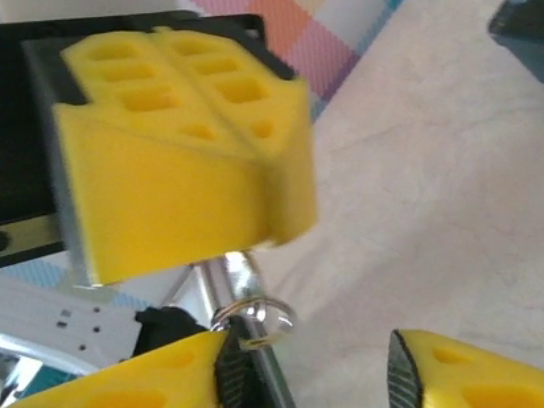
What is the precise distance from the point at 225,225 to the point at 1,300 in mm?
432

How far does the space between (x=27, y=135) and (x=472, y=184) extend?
0.393m

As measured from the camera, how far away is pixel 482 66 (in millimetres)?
505

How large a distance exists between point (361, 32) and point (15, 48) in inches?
27.77

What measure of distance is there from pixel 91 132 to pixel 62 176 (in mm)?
18

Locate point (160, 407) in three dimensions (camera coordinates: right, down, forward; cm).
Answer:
(-1.5, 2.7, 7.3)

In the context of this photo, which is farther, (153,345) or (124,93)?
(153,345)

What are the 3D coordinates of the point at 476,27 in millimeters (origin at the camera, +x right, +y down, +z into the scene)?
(224, -194, 542)

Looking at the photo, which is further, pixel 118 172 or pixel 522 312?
pixel 522 312

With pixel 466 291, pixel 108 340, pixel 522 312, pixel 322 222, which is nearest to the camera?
pixel 522 312

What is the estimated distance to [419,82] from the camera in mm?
581

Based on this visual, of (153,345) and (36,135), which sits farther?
(153,345)

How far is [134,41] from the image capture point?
4.63 inches

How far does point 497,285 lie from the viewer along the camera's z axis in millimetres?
385

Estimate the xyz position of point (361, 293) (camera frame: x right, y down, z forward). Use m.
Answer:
(0.086, 0.086, 0.503)

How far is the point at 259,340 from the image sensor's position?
0.571 meters

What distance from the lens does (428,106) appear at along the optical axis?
1.795 ft

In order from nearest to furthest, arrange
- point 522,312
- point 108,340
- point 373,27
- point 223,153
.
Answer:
point 223,153, point 522,312, point 108,340, point 373,27

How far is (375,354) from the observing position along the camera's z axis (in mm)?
453

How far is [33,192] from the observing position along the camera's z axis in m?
0.146

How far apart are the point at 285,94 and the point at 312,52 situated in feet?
2.268

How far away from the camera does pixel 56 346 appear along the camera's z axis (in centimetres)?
45.8

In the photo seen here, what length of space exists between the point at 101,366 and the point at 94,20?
391 mm
